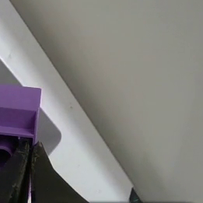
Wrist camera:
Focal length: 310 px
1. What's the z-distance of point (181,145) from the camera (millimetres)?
503 millimetres
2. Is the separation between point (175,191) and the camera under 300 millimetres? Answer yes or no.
No
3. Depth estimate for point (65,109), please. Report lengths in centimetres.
46.7 centimetres
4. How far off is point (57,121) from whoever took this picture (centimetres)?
44.3 centimetres
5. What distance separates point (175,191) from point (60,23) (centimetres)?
36.1 centimetres
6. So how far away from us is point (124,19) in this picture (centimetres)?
40.3 centimetres
